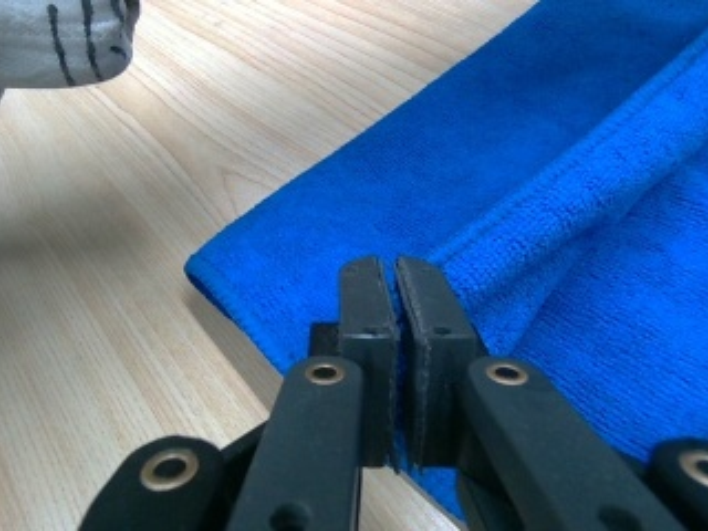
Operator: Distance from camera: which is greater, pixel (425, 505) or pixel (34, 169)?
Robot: pixel (34, 169)
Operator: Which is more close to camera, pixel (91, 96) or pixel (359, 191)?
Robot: pixel (359, 191)
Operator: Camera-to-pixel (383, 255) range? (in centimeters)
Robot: around 16.5 cm
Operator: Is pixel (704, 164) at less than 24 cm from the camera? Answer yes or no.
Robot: yes
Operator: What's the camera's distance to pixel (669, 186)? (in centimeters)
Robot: around 17.2 cm
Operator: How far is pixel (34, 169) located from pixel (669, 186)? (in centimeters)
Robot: around 27.3 cm
